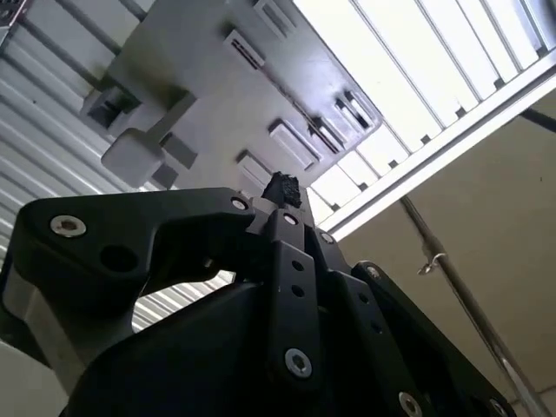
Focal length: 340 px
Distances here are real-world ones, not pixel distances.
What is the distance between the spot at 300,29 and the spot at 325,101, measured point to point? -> 6.6 centimeters.
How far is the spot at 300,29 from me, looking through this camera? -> 29.2 centimeters.
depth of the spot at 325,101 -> 32.4 centimeters.
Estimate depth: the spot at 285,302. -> 7.6 centimeters.
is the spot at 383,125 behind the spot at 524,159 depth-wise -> No.
